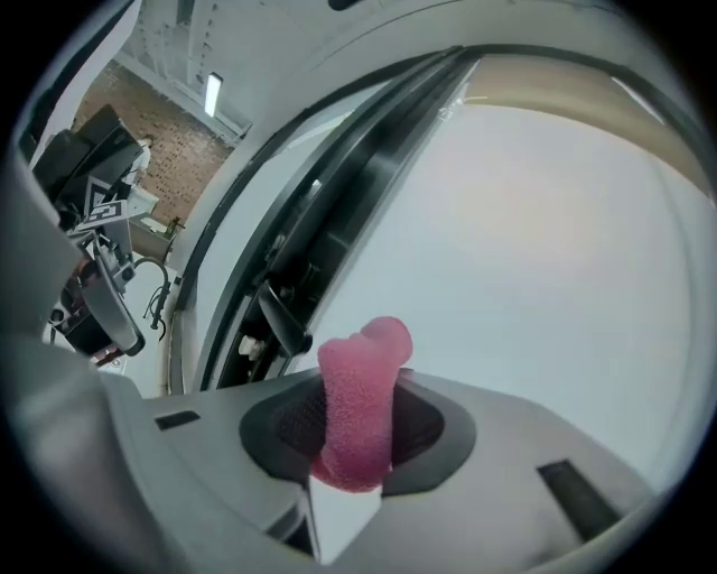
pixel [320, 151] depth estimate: 10.0 inches.
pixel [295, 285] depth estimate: 8.8 inches.
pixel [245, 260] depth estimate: 9.3 inches.
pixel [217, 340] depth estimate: 9.0 inches.
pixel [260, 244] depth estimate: 9.2 inches.
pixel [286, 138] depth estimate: 54.9 inches.
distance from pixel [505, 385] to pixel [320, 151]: 15.8 inches.
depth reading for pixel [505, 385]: 4.1 inches.
